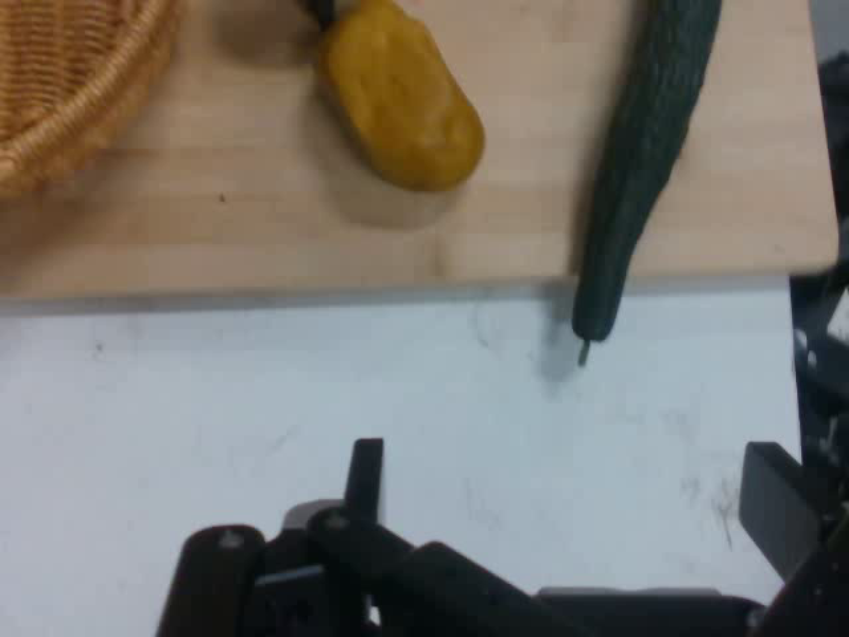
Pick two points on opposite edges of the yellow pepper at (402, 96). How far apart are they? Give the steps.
True size ~ 5.0 cm
Edge pixels: (351, 127), (449, 69)
Size in pixels = sqrt((449 - 351)**2 + (127 - 69)**2) = 114 px
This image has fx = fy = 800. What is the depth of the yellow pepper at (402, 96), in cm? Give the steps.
Depth = focal length * true size / size in pixels = 800 * 5.0 / 114 = 35.1 cm
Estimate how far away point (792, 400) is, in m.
0.385
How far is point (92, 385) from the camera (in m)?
0.387
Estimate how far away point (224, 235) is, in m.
0.383
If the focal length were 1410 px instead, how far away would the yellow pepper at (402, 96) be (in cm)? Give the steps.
Depth = focal length * true size / size in pixels = 1410 * 5.0 / 114 = 61.8 cm
